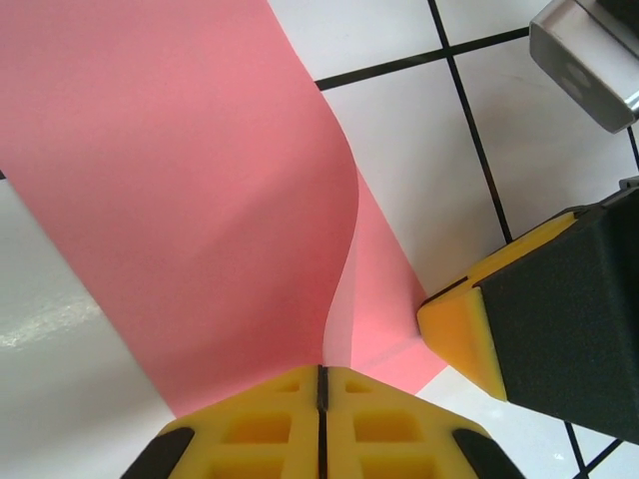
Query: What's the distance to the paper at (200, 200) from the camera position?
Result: 0.124 m
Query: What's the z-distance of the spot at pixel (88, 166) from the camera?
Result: 0.113 m
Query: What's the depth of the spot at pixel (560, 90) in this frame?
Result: 0.185 m
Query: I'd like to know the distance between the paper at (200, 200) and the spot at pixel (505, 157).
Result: 0.130 m
